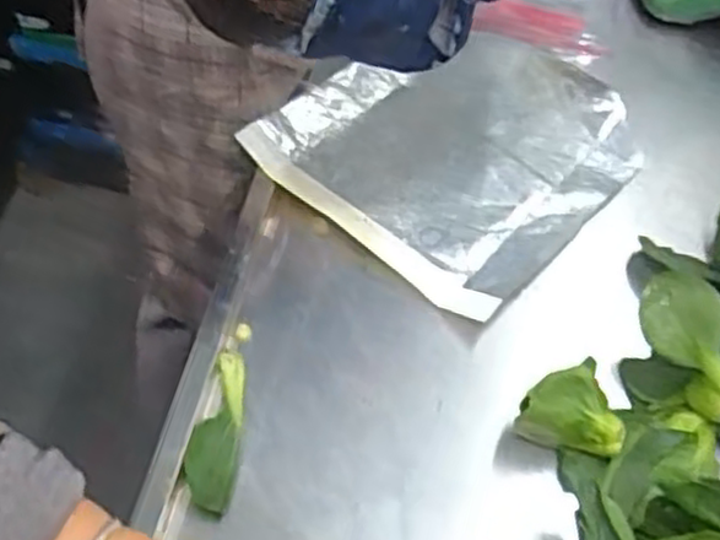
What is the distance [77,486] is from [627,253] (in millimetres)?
504

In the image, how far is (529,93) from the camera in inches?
33.31

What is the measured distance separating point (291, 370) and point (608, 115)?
407 mm

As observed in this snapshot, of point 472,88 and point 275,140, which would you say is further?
point 472,88

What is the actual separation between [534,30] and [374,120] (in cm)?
23.2

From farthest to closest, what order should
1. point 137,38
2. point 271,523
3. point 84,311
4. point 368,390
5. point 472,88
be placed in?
point 84,311
point 472,88
point 137,38
point 368,390
point 271,523

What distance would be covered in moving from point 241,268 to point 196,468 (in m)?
0.163

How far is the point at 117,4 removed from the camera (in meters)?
0.730

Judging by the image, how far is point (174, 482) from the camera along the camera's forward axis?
578 mm

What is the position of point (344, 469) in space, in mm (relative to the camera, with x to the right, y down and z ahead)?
(-11, 137, 602)

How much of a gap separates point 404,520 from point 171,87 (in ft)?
1.362

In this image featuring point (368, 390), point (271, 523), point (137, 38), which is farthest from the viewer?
point (137, 38)

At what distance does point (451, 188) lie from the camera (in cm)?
77.1

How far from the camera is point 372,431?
620 millimetres

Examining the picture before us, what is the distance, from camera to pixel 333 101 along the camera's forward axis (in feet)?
2.650

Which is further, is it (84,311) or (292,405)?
(84,311)

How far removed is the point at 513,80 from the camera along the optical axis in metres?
0.857

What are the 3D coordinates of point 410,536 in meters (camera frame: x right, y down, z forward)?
(0.034, 0.179, 0.590)

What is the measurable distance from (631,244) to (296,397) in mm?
319

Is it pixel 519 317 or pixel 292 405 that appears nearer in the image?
pixel 292 405

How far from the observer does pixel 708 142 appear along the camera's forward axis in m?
0.953

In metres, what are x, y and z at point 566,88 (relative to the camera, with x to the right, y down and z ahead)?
(0.200, -0.176, 0.843)

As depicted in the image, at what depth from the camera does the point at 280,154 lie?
0.751 m
